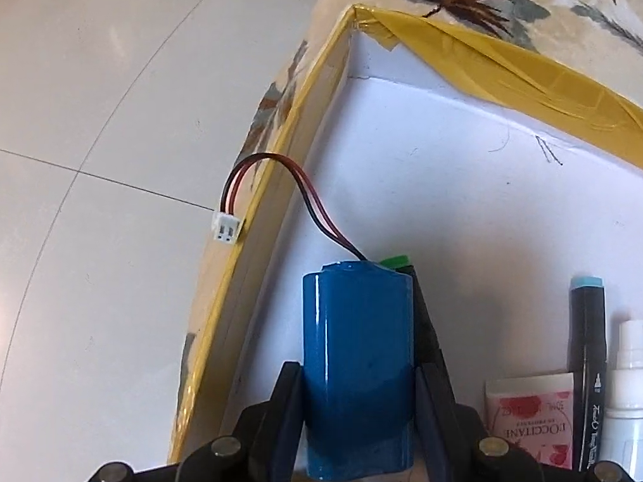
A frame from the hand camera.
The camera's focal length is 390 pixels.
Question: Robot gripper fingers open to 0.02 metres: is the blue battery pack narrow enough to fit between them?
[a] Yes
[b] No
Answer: b

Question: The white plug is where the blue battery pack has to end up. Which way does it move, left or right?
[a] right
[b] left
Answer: b

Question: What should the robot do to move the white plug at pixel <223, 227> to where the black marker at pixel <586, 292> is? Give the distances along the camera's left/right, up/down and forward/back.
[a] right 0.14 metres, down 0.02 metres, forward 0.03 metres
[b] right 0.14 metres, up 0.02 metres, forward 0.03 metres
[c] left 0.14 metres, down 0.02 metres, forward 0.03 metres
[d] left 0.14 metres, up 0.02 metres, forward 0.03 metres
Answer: a

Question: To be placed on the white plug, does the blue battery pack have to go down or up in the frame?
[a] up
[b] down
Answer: a

